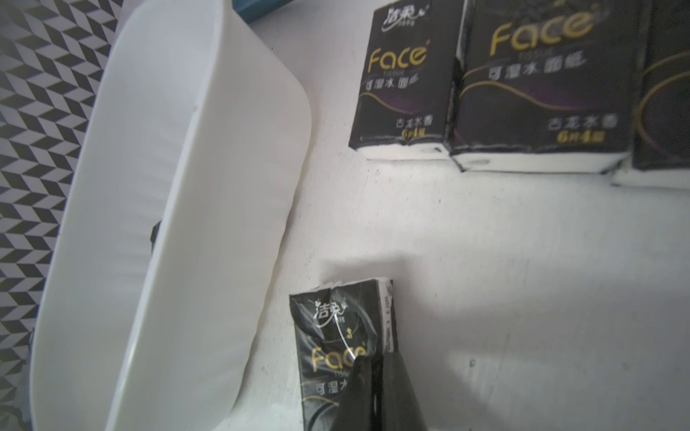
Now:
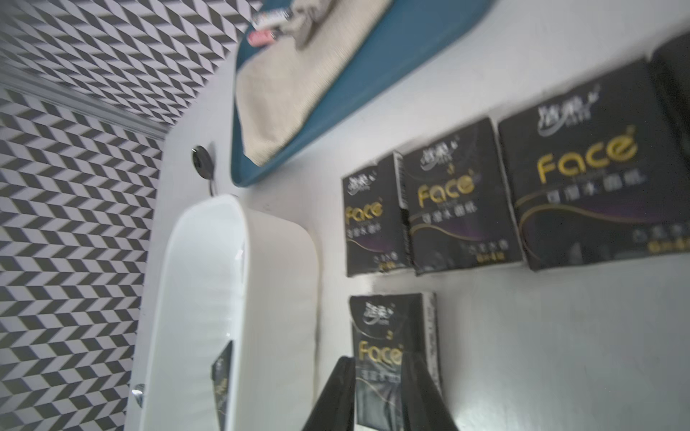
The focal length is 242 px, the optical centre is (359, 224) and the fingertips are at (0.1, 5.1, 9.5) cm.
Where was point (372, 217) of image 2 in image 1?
[408, 65]
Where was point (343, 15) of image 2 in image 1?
out of view
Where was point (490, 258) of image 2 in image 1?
[580, 138]
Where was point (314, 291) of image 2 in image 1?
[297, 169]
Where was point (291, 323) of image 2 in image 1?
[262, 191]
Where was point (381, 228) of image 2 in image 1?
[417, 82]
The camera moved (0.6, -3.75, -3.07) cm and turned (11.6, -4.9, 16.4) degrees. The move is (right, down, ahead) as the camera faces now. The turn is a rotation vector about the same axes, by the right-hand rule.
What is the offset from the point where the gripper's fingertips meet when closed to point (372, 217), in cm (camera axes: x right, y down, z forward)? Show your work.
Same point in image 1: (408, 65)
Lens distortion: small
With the camera's turn undone = (408, 65) rotated by (-11.6, 4.9, -16.4) degrees = (387, 117)
Shift in y = 117 − 217 = -100 px
Pixels from centre = 117 − 224 = -107 px
Depth = (focal length × move down − pixels from centre × move ahead) ÷ shift = (242 × (-3.75) − (-107) × (-3.07)) ÷ (-100) = (-907.5 − 328.49) ÷ (-100) = -1235.99 ÷ (-100) = 12.4 cm
Right of the camera = (x − centre x) × depth ÷ focal length = (372 − 359) × 12.4 ÷ 242 = 0.7 cm
Down from the camera = (y − centre y) × depth ÷ focal length = (217 − 224) × 12.4 ÷ 242 = -0.4 cm
From the fingertips = (right, down, depth) − fingertips = (0.7, -0.4, 12.4) − (0.1, 5.1, 9.5) = (0.6, -5.5, 2.9) cm
Between the fingers? no
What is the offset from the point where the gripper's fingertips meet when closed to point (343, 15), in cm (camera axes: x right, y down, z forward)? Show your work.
Same point in image 1: out of view, so can't triangulate
Depth ≈ 17.7 cm
Right of the camera ≈ -1.2 cm
Down from the camera ≈ -14.4 cm
From the fingertips = (right, down, depth) − fingertips = (-1.2, -14.4, 17.7) − (0.1, 5.1, 9.5) = (-1.3, -19.5, 8.2) cm
Between the fingers? no
